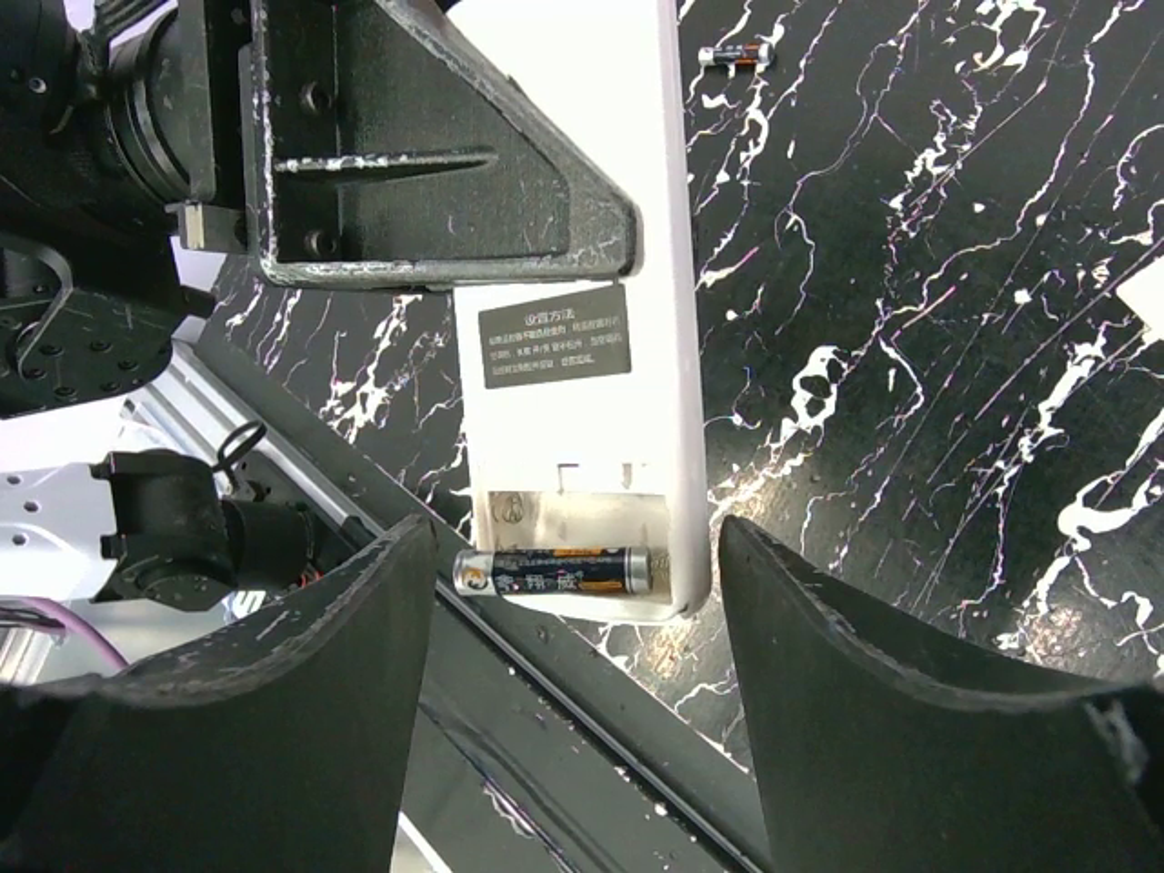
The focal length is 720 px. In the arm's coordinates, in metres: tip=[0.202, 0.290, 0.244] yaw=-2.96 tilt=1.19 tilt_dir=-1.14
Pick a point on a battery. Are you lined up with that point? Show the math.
Battery: pixel (539, 571)
Spot straight below the gripper: (580, 537)
Error right in the image ≈ -0.007 m
Error up in the image ≈ -0.007 m
Image right, in the arm's axes = (cos(yaw), sin(yaw)) = (cos(-2.96), sin(-2.96)) = (-0.984, -0.181)
Image up, in the arm's axes = (-sin(yaw), cos(yaw)) = (0.181, -0.984)
Move = error right · image right + error up · image up = -0.007 · (-0.984, -0.181) + (-0.007) · (0.181, -0.984) = (0.006, 0.008) m
Goal = tip + move = (0.202, 0.290) + (0.006, 0.008) = (0.208, 0.298) m
Length of the move = √(0.006² + 0.008²) = 0.010 m
Lined up (within 0.02 m)? 0.010 < 0.02, so yes
